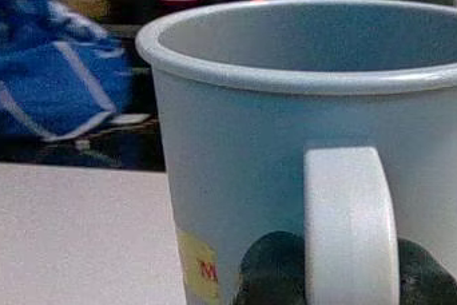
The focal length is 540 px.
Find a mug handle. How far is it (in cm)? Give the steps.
Location: (350, 226)
Edge pixels: (306, 293), (398, 291)
Apparent span = √((398 − 306)² + (293 − 291)²) = 92 px
Physical span ≈ 1.2 cm
Distance = focal length × physical span ÷ apparent span = 540 × 1.2 ÷ 92 = 7.0 cm
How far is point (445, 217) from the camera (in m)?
0.115
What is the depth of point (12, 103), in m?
0.799
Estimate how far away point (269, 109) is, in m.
0.094
